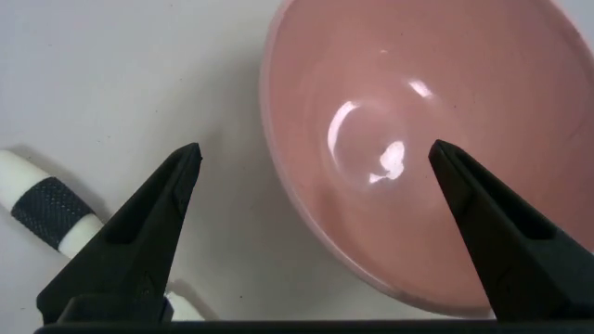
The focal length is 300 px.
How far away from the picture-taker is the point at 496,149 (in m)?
0.16

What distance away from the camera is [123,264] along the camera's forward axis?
2.88 inches

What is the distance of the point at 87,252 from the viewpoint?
0.07 meters

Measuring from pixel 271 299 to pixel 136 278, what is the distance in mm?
99

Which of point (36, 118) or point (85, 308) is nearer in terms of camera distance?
point (85, 308)

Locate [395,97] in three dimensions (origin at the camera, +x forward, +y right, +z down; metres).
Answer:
(0.182, 0.060, -0.045)

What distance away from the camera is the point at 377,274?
0.11 meters

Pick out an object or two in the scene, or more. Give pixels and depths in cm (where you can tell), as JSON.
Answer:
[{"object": "bowl", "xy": [419, 139], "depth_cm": 18.2}, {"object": "black knurled band", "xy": [42, 209]}]

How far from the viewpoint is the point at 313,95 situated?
0.533 ft

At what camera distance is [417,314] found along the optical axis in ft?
0.57

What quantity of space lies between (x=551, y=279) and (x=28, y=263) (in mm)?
207

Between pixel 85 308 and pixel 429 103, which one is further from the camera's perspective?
pixel 429 103

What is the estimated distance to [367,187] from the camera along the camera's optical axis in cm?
17.3

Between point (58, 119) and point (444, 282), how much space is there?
211mm

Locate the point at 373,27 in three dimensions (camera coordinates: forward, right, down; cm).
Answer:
(16.0, 4.1, -7.7)

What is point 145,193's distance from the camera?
0.10 metres

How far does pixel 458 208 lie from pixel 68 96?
8.02 inches
